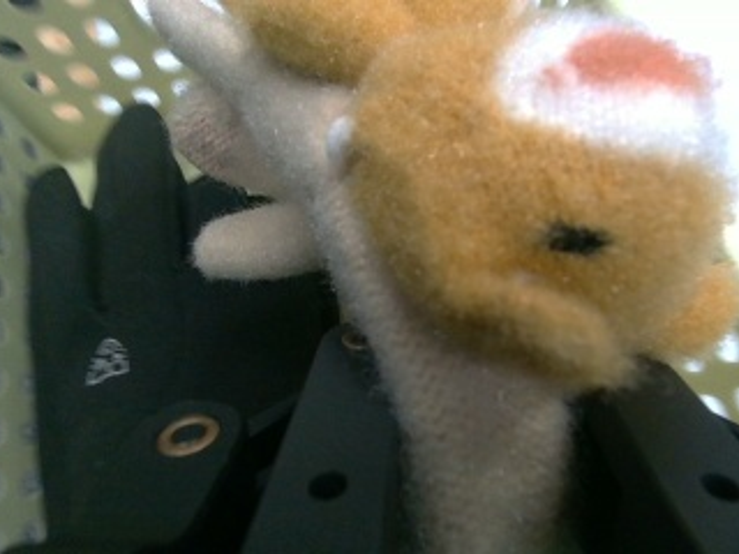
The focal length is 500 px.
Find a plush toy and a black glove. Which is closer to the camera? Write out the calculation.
Plush toy: at (516, 197), depth ≈ 6.2 cm
Black glove: at (167, 349), depth ≈ 15.1 cm
Depths: 6.2 < 15.1
Closer to the camera: plush toy
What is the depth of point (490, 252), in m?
0.064
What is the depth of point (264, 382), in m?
0.149
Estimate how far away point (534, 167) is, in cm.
6.1
